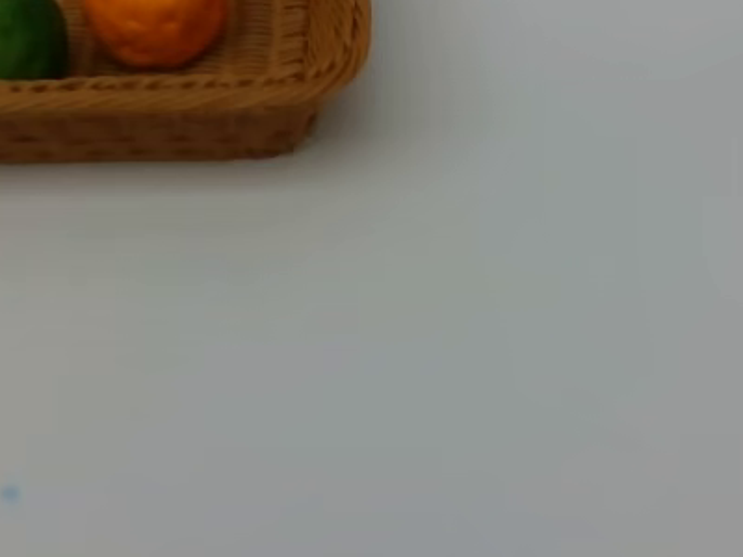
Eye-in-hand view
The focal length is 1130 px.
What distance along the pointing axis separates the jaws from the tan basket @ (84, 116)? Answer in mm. It's 392mm.
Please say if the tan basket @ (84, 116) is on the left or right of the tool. Left for the tan basket @ (84, 116).
